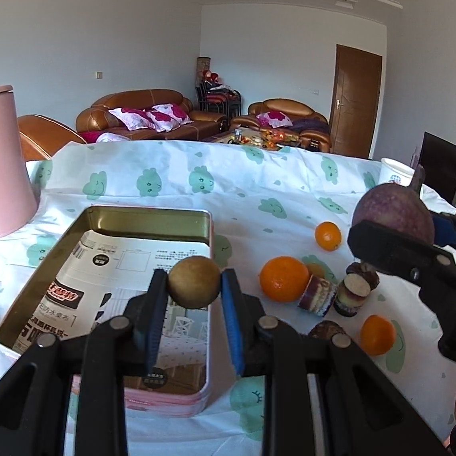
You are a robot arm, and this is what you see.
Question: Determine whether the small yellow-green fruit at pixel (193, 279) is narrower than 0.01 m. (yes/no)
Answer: no

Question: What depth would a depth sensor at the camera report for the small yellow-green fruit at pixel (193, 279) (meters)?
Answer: 0.11 m

